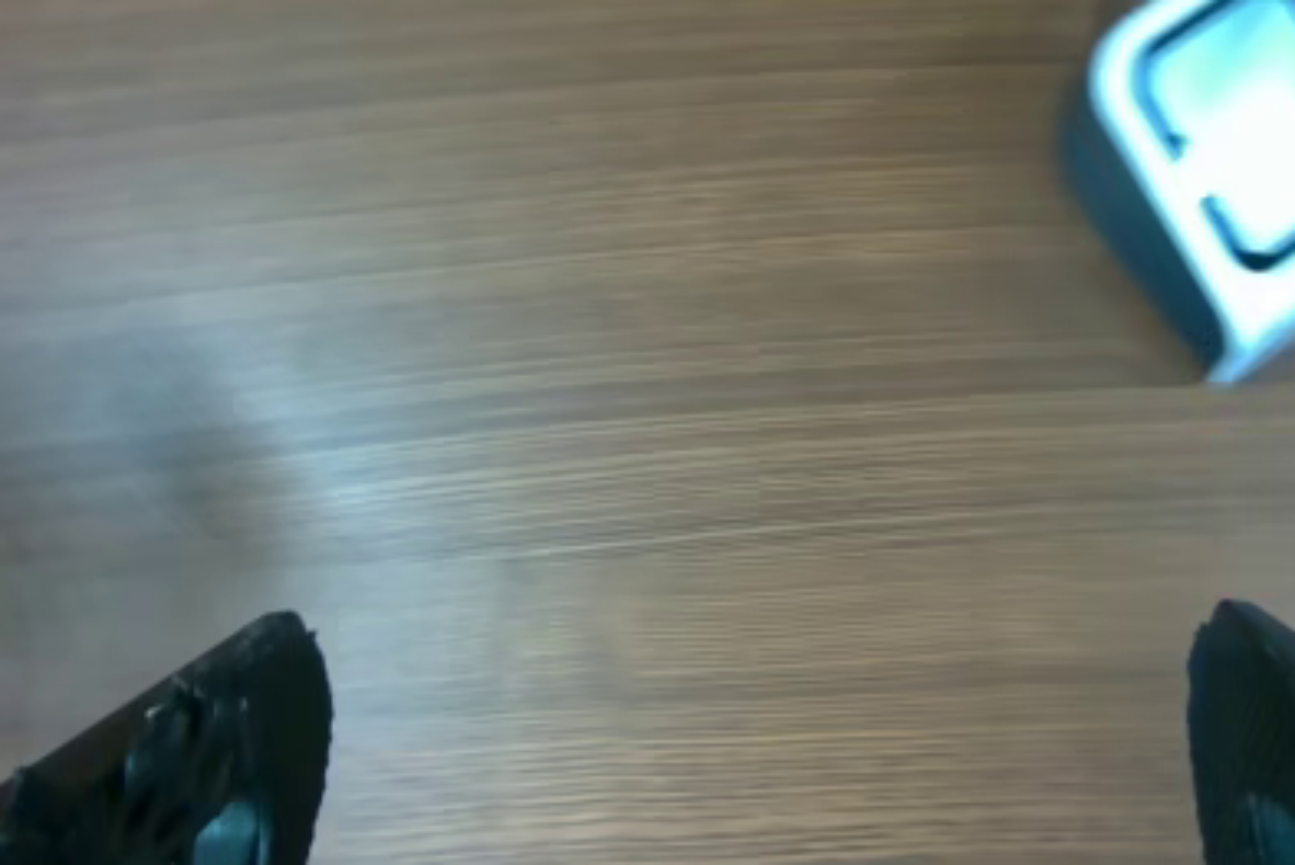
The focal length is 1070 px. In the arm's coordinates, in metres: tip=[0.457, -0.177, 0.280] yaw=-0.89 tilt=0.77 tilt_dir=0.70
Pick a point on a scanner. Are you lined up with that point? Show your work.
Scanner: pixel (1253, 159)
Where the gripper would land if lowered vertically: (772, 648)
Gap right in the picture ≈ 0.153 m
Gap up in the picture ≈ 0.150 m
Picture right, in the arm's axes = (cos(yaw), sin(yaw)) = (cos(-0.89), sin(-0.89)) = (0.629, -0.777)
Picture up, in the arm's axes = (-sin(yaw), cos(yaw)) = (0.777, 0.629)
Move = gap right · picture right + gap up · picture up = 0.153 · (0.629, -0.777) + 0.150 · (0.777, 0.629) = (0.213, -0.025) m
Target = tip + move = (0.457, -0.177) + (0.213, -0.025) = (0.670, -0.202) m
Length of the move = √(0.213² + (-0.025)²) = 0.214 m
Lined up (within 0.02 m)? 0.214 ≥ 0.02, so no
